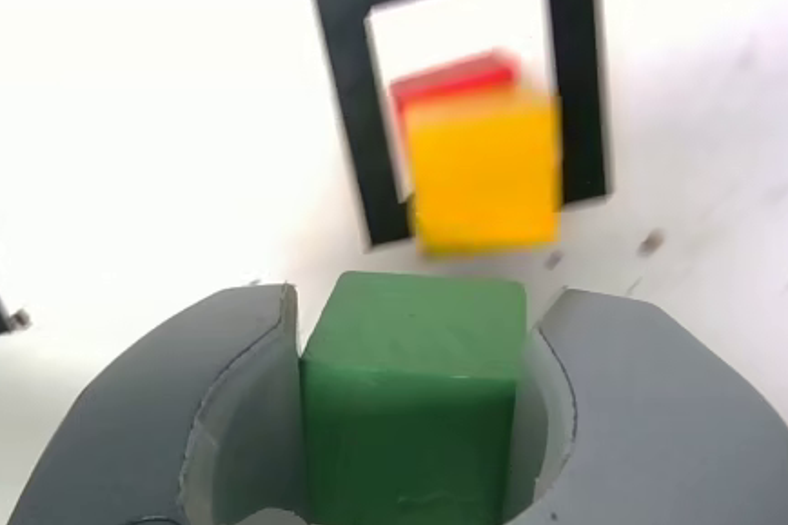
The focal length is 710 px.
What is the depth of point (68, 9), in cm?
26.3
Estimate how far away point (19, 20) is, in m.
0.266
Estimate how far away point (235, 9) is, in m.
0.258
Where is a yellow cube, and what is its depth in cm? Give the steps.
Location: (483, 148)
Edges: (413, 177), (558, 165)
Size in pixels = √((558 - 413)² + (177 - 165)²) = 145 px
Physical size ≈ 4.0 cm
Distance from the camera = focal length × physical size / size in pixels = 710 × 4.0 / 145 = 19.6 cm
